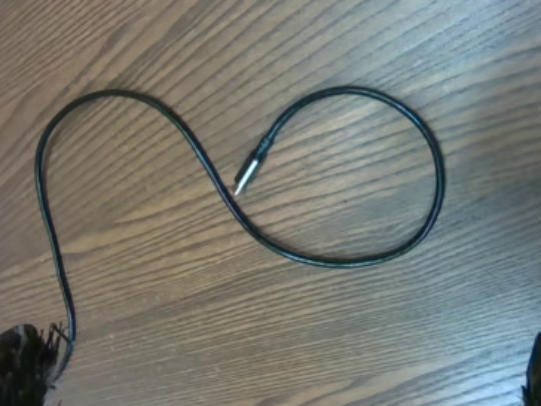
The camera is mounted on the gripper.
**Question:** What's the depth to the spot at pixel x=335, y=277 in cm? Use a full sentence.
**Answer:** The depth at the spot at pixel x=335, y=277 is 31.3 cm.

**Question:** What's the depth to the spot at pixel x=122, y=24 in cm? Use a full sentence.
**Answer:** The depth at the spot at pixel x=122, y=24 is 33.0 cm.

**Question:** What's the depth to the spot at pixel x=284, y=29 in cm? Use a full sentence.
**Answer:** The depth at the spot at pixel x=284, y=29 is 28.5 cm.

